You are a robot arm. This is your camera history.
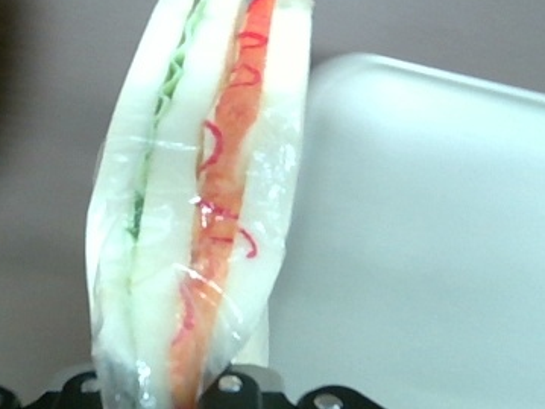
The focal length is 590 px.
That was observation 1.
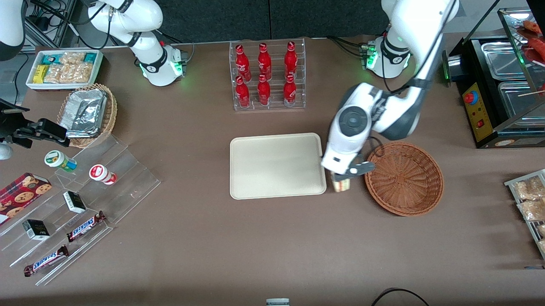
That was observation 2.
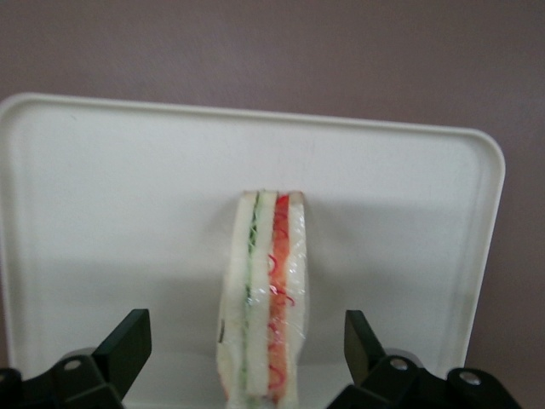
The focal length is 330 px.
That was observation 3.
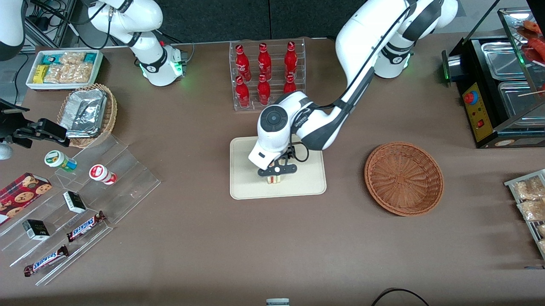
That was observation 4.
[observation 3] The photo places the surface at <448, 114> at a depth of 24.7 centimetres.
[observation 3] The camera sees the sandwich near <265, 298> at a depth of 18.9 centimetres.
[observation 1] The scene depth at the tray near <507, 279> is 31.1 centimetres.
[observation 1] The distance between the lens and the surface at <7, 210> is 30.9 centimetres.
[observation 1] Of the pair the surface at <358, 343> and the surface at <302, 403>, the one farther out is the surface at <358, 343>.
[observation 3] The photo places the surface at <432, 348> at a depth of 28.3 centimetres.
